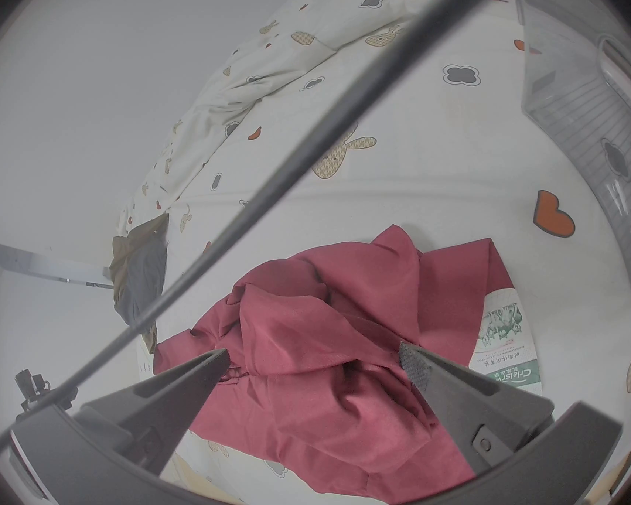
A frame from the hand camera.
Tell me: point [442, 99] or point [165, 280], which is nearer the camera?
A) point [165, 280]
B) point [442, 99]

B)

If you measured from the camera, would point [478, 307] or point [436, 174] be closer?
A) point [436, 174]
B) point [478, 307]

B)

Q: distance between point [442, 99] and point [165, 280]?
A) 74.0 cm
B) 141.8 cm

A)

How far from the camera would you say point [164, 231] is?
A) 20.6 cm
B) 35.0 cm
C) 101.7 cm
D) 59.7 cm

D)

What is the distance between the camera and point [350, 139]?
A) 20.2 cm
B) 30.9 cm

A)

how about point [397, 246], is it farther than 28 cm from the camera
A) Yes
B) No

B)

